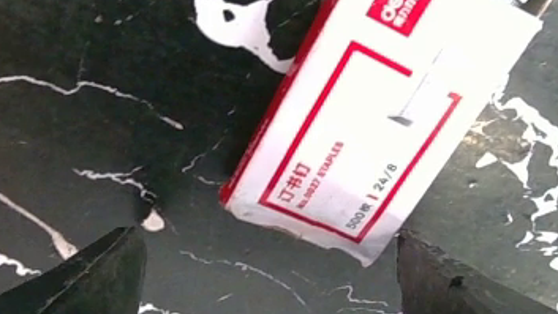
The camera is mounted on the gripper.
### How much does the wrist need to advance for the fingertips to be even with the box seen at 377,117 (cm)? Answer in JSON.
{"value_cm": 0.9}

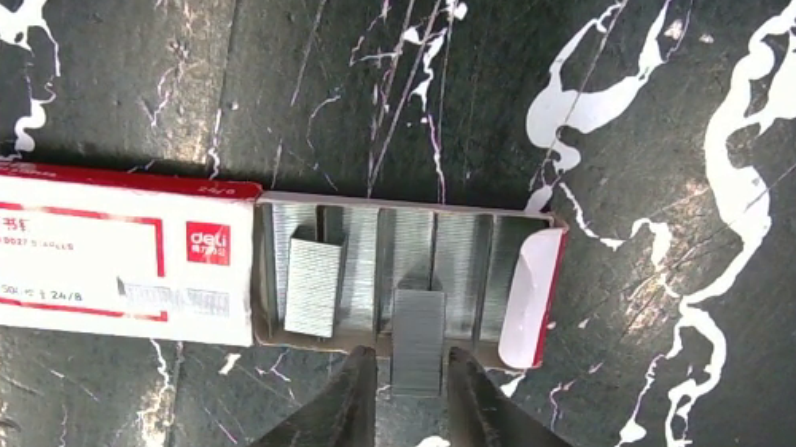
### How much does the wrist need to advance for the fingertips to be even with the small red-and-white staple box seen at 97,268 (cm)? Answer in JSON.
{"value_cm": 1.5}

